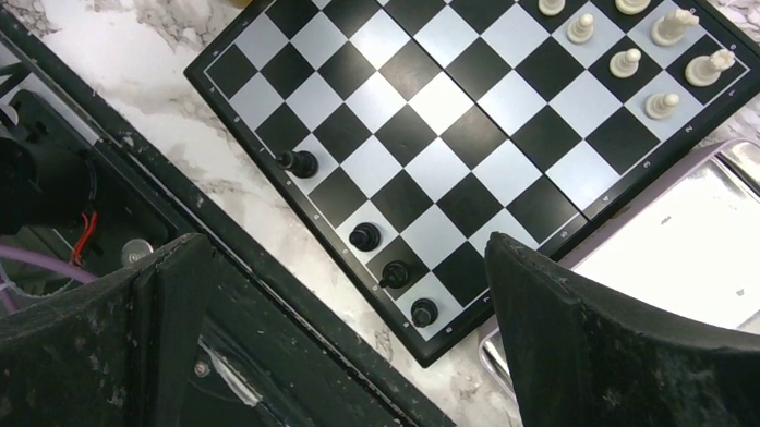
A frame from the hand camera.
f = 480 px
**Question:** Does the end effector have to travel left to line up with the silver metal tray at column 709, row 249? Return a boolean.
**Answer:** false

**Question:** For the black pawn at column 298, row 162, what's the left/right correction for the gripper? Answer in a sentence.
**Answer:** The left/right displacement of the black pawn at column 298, row 162 relative to the tool tip is 3.9 centimeters to the left.

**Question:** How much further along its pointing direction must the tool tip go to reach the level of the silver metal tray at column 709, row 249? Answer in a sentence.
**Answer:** In the gripper's forward direction, the gap from the tips to the silver metal tray at column 709, row 249 measures 7.2 centimeters.

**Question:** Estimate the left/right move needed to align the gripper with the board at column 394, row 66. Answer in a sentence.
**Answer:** For the fingers to line up with the board, the hand should shift 2.7 centimeters to the right.

